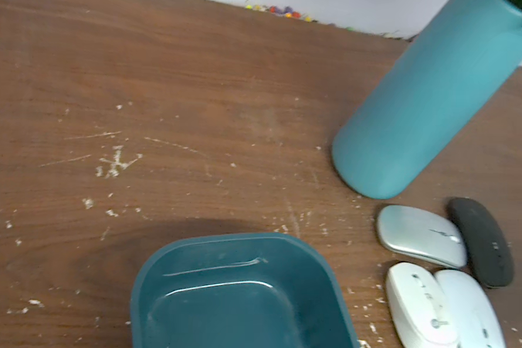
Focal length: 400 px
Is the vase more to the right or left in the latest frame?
right
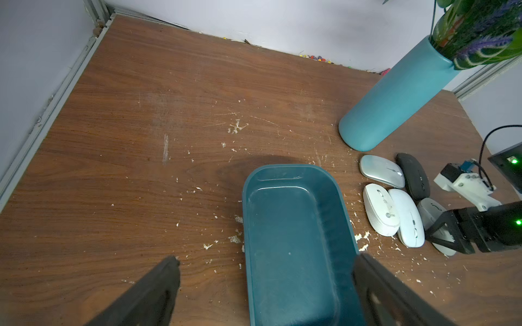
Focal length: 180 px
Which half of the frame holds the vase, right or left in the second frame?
right
